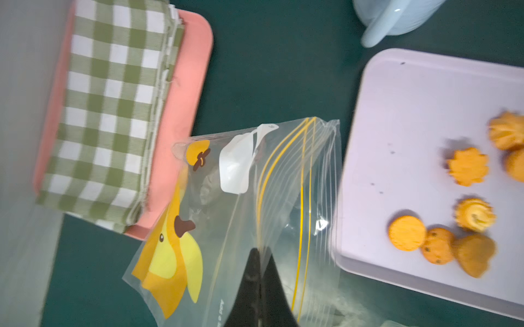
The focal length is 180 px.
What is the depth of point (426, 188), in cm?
23.3
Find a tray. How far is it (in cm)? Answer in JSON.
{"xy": [430, 99], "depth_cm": 23.2}
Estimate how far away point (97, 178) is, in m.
0.268
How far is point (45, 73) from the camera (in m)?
0.266
